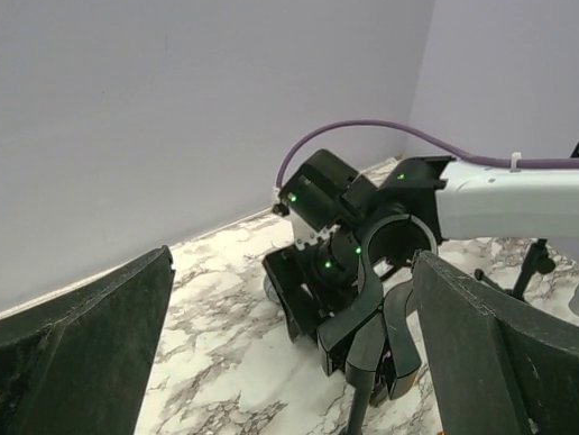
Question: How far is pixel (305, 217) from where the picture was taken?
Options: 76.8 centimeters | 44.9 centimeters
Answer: 44.9 centimeters

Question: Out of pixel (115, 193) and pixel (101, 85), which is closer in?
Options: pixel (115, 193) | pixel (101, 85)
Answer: pixel (101, 85)

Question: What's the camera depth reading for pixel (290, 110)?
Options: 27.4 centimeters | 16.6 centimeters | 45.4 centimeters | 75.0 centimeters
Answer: 75.0 centimeters

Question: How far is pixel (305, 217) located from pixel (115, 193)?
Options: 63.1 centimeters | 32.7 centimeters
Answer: 32.7 centimeters

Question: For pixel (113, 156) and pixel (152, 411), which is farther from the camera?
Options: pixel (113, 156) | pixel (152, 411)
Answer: pixel (113, 156)

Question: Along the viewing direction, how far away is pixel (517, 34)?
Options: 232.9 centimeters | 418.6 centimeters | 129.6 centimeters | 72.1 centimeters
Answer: 72.1 centimeters

